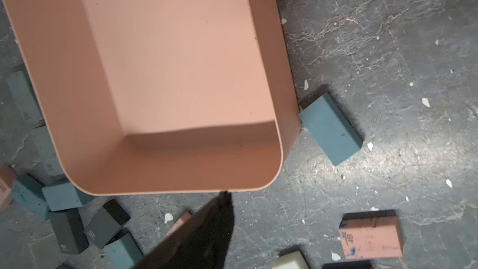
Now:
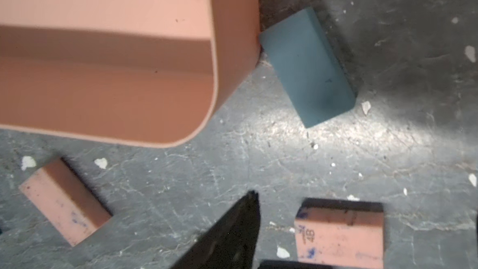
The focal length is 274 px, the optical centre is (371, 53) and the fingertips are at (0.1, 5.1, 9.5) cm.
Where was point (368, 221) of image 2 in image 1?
[386, 222]
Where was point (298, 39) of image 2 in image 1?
[321, 112]
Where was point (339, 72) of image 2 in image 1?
[349, 128]
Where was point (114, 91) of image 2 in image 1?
[222, 161]
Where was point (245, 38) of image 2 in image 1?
[292, 115]
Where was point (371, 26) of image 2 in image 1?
[363, 96]
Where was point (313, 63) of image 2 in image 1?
[332, 125]
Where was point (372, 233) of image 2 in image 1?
[389, 230]
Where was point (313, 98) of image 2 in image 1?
[336, 146]
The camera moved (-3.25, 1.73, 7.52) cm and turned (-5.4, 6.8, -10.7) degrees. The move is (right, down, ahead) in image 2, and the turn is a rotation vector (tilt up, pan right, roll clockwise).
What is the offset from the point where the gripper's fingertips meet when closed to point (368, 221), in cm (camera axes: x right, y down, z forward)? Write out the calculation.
In image 1: (386, 222)
Lens distortion: small
With the camera's turn undone = (386, 222) rotated by (5.4, -6.8, 10.7) degrees = (326, 186)
Disparity in x = 326 - 368 = -42 px
Pixels from centre = 326 - 371 = -45 px
Depth = (focal length × move right - pixels from centre × move ahead) / disparity = (274 × (-3.25) - (-45) × 7.52) / (-42) = (-890.5 - (-338.4)) / (-42) = -552.1 / (-42) = 13.1 cm
Right of the camera ≈ -0.1 cm
Down from the camera ≈ 7.5 cm
Offset = (right, down, depth) - fingertips = (-0.1, 7.5, 13.1) - (0.1, 5.1, 9.5) = (-0.2, 2.4, 3.6) cm
Would closing now pinch that exact spot? no
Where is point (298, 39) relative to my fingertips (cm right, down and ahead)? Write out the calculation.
In image 1: (321, 112)
Lens distortion: small, but non-square pixels can throw off triangulation
Depth by eye ≈ 11.4 cm
Right of the camera = (x - centre x) × depth / focal length = (298 - 371) × 11.4 / 274 = -3.0 cm
Down from the camera = (y - centre y) × depth / focal length = (39 - 53) × 11.4 / 274 = -0.6 cm
Offset = (right, down, depth) - fingertips = (-3.0, -0.6, 11.4) - (0.1, 5.1, 9.5) = (-3.1, -5.7, 1.9) cm
Would closing now pinch that exact spot? no
